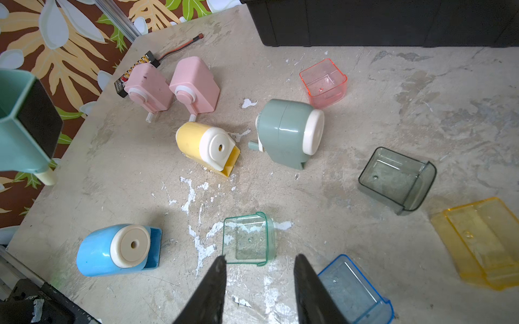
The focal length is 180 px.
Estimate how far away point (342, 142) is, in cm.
25.6
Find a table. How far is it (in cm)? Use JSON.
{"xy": [365, 83], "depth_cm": 27.8}
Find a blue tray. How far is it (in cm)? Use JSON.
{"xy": [354, 291], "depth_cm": 19.0}
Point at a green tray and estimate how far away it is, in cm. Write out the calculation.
Position in the image: (248, 238)
Opposite edges: (222, 239), (275, 239)
Size in pixels = 275 - 222 = 53 px
Physical size ≈ 7.7 cm
Depth = focal length · physical size / size in pixels = 180 · 7.7 / 53 = 26.2 cm
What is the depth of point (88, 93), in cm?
61.2
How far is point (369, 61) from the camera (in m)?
0.29
